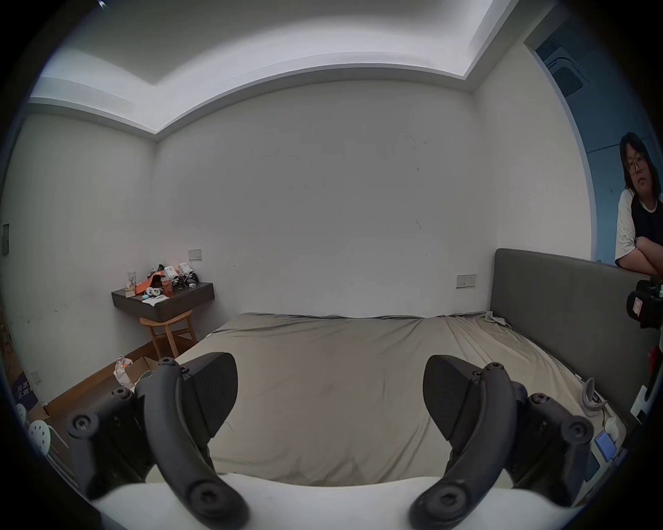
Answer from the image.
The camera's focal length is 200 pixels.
Of point column 260, row 352 and point column 211, row 123, the lower depth value goes to point column 260, row 352.
Depth-wise, of point column 188, row 217 and point column 307, row 105, the nearer is point column 307, row 105.
The distance from the camera to point column 266, row 230 comes out to 1.34 m.
The distance from the camera to point column 244, row 165 comes out to 1.28 m.
From the viewpoint of this photo, point column 391, row 278 is 1.29 m away.
